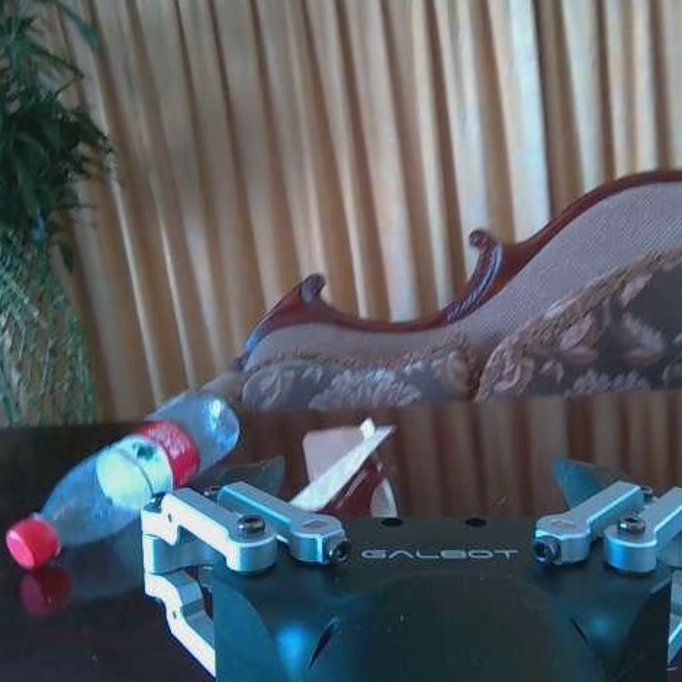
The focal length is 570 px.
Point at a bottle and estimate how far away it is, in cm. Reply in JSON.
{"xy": [193, 428], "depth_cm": 51.2}
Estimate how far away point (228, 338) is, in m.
2.611
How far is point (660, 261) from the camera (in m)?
1.430
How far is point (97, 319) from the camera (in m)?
2.672
